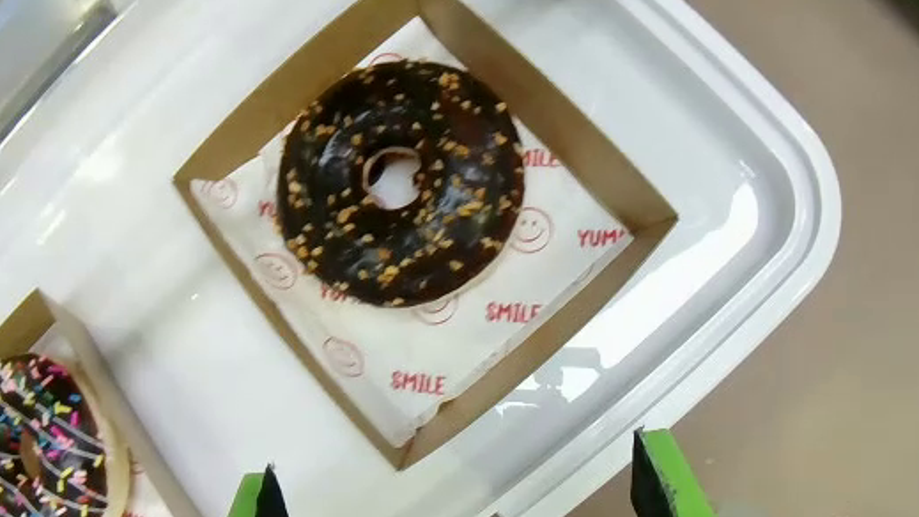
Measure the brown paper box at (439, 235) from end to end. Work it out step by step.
Actual size ≈ 14.8 cm
Edge pixels: (282, 64), (549, 355)
Size in the image = sqrt((549 - 282)^2 + (355 - 64)^2) = 395 px
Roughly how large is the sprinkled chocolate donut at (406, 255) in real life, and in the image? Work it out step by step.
Actual size ≈ 8.8 cm
Edge pixels: (278, 183), (523, 183)
Size in the image = 523 - 278 = 245 px
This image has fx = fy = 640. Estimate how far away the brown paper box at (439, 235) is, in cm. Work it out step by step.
Depth = focal length * actual size / size in the image = 640 * 14.8 / 395 = 24.0 cm
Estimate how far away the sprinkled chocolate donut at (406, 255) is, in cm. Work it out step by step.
Depth = focal length * actual size / size in the image = 640 * 8.8 / 245 = 23.0 cm
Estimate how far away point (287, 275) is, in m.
0.233
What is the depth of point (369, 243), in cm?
21.5
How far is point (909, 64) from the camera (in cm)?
22.9
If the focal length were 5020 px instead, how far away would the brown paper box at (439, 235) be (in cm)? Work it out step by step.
Depth = focal length * actual size / size in the image = 5020 * 14.8 / 395 = 188.1 cm
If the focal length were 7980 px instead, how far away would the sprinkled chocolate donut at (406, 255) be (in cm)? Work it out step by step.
Depth = focal length * actual size / size in the image = 7980 * 8.8 / 245 = 286.6 cm
